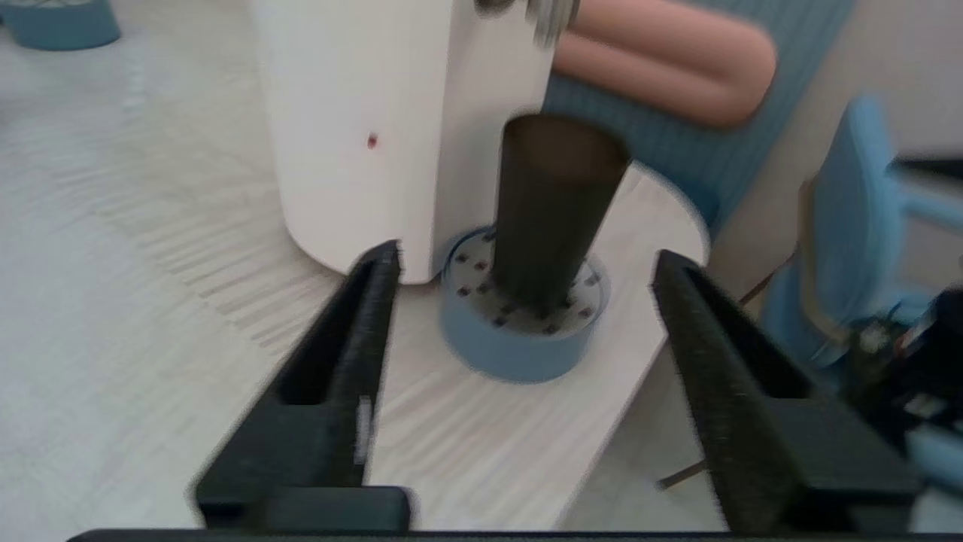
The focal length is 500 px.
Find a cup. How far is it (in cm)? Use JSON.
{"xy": [554, 209], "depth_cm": 27.8}
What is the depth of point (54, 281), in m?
0.360
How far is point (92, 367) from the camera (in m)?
0.312
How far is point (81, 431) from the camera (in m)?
0.281
